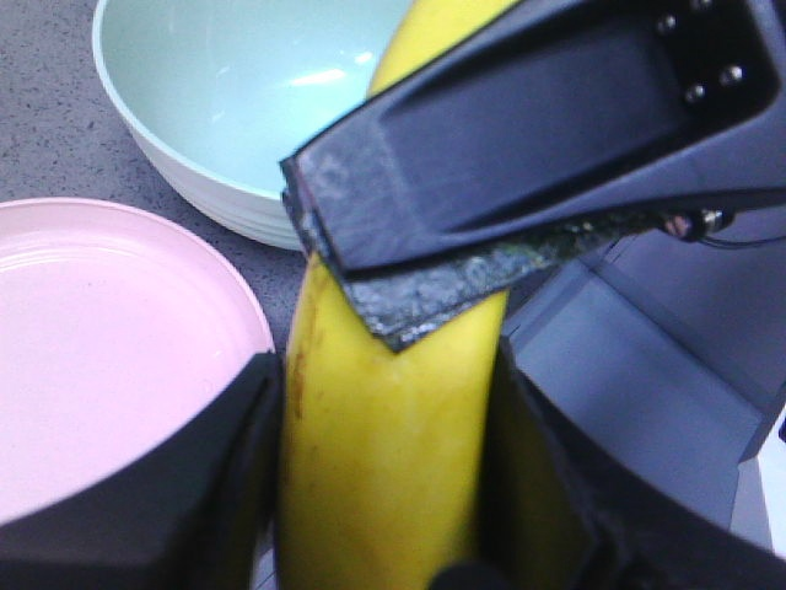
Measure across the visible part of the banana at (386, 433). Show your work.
Physical span ≈ 3.7 cm
Edges: (283, 420), (481, 445)
Span in the image = √((481 - 283)² + (445 - 420)²) = 200 px
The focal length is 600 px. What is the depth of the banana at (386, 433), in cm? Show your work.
Depth = focal length · physical span / span in the image = 600 · 3.7 / 200 = 11.1 cm
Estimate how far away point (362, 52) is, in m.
0.37
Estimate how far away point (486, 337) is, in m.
0.11
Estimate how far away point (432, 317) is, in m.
0.10
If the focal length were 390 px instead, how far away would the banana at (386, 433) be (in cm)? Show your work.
Depth = focal length · physical span / span in the image = 390 · 3.7 / 200 = 7.2 cm
